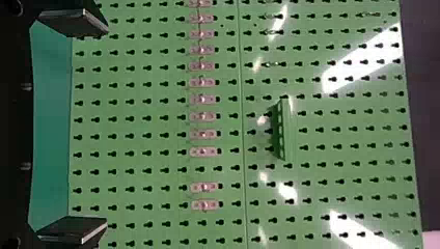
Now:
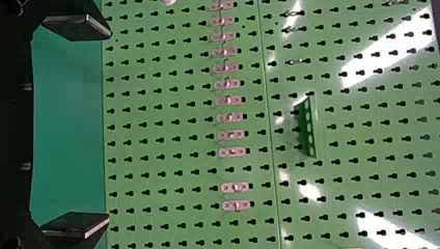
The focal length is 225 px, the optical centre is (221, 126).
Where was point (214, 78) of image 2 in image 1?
[189, 75]
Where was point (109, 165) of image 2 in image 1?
[74, 159]
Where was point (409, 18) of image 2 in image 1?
[380, 30]
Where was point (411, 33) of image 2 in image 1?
[381, 45]
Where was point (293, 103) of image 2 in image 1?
[266, 105]
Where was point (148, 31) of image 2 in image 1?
[123, 23]
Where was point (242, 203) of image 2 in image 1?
[210, 203]
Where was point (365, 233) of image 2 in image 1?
[329, 236]
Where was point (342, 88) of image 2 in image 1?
[315, 93]
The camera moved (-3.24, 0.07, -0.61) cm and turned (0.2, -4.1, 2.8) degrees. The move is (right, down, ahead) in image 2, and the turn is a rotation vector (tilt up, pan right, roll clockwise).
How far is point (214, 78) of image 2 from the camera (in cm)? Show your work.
Match in image 1: (189, 75)
Lens distortion: small
Corrected for the turn = (189, 75) rotated by (-0.2, 4.1, -2.8) degrees = (203, 77)
Disparity in x = 203 - 214 = -11 px
Pixels from centre = 203 - 221 = -18 px
Depth = (focal length * move right - pixels from centre * move ahead) / disparity = (225 * (-3.24) - (-18) * (-0.61)) / (-11) = (-729 - 10.98) / (-11) = -739.98 / (-11) = 67.3 cm
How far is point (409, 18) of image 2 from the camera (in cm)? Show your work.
Match in image 1: (380, 30)
Lens distortion: small
Corrected for the turn = (380, 30) rotated by (-0.2, 4.1, -2.8) degrees = (400, 17)
Disparity in x = 400 - 409 = -9 px, too small to triangulate
Depth: about 65.8 cm
